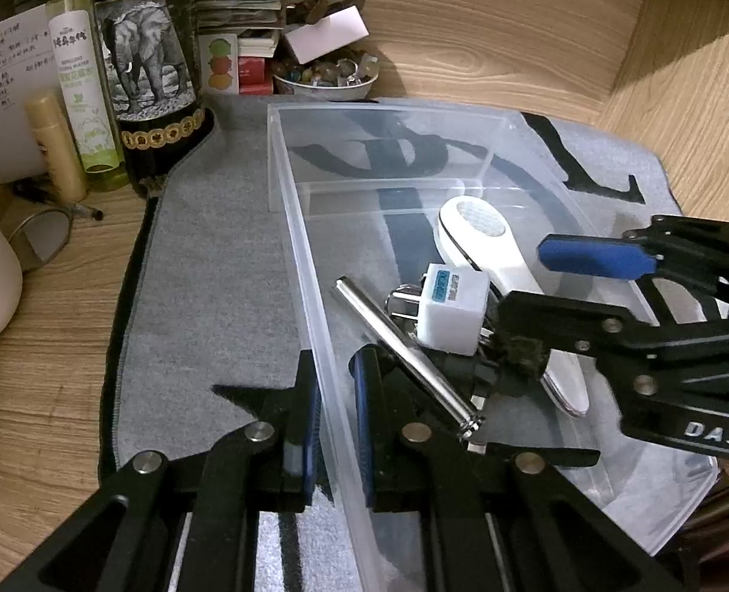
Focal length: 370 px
<question>Estimate, in the real 3D scene, the distance from the spot at pixel [43, 120] to the spot at pixel [383, 64]. No need to be exact. Don't use digits.</question>
<answer>thirty-six centimetres</answer>
<question>Assess if the spot at pixel [289, 74] is at a larger distance from the camera than the spot at pixel [523, 181].</question>
<answer>yes</answer>
<question>Depth to the spot at pixel [492, 64], please. No need to be exact. Don't use digits.</question>
<answer>thirty-nine centimetres</answer>
<question>Work out how far the spot at pixel [383, 64] is from the camera's viewpoint. No need to be exact. Don't use digits.</question>
<answer>thirty-seven centimetres</answer>
<question>So how far away from us is the spot at pixel [98, 64] in this picture? No need to be exact. Don't use digits.</question>
<answer>sixteen centimetres</answer>
<question>Is the spot at pixel [573, 6] nearer the camera than the spot at pixel [43, 120] is?</question>
<answer>no</answer>
<question>How much distance lies between the spot at pixel [573, 6] and the spot at pixel [523, 181], point to point? No need to be exact. Don't use digits.</question>
<answer>thirty-seven centimetres</answer>
<question>Kindly provide the distance between the spot at pixel [98, 64] and the spot at pixel [492, 64]. No need to be exact. Don't use digits.</question>
<answer>forty-four centimetres</answer>
